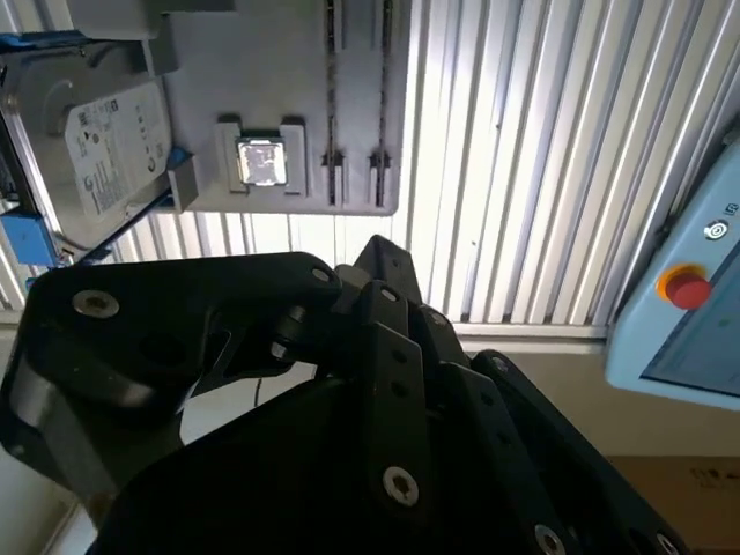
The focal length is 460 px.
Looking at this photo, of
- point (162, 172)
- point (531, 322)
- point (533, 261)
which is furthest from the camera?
point (531, 322)

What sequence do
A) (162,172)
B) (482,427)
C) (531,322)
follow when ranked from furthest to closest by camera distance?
(531,322) > (162,172) > (482,427)

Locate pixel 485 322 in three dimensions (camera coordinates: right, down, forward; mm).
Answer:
(111, 43, 439)

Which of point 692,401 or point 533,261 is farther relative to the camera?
point 692,401

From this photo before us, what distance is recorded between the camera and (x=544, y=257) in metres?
0.402

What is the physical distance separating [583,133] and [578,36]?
0.225 feet

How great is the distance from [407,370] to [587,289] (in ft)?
1.250

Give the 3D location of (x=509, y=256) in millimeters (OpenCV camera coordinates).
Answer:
(123, -18, 401)

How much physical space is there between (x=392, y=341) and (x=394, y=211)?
28.3cm

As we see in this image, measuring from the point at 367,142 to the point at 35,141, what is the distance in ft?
0.674

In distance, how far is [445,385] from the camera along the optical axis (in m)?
0.097

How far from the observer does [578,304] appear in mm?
425

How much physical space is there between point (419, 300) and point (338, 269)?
26mm

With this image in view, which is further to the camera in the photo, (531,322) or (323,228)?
(531,322)

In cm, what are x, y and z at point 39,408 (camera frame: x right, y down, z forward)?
(-4.9, 2.0, 6.7)

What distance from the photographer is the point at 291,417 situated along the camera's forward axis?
0.075m

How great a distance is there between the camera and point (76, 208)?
0.235 metres

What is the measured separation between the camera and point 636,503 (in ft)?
0.276

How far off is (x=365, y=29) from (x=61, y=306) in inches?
11.45

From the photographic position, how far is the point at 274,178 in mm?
345

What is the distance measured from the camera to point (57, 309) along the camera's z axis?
0.068m

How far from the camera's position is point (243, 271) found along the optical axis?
98mm

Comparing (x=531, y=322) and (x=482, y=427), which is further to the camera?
(x=531, y=322)
